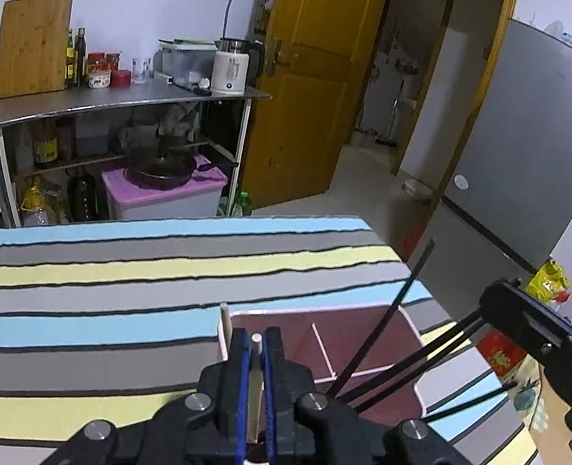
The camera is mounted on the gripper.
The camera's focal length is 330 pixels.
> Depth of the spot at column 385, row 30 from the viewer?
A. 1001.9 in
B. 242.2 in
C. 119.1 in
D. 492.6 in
C. 119.1 in
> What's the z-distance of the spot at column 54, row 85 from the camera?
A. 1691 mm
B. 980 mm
B. 980 mm
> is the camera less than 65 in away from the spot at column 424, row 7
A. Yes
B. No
B. No
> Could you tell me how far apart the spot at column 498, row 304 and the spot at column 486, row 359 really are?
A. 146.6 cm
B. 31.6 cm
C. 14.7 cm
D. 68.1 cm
A. 146.6 cm
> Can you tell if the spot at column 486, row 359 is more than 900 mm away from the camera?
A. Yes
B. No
A. Yes
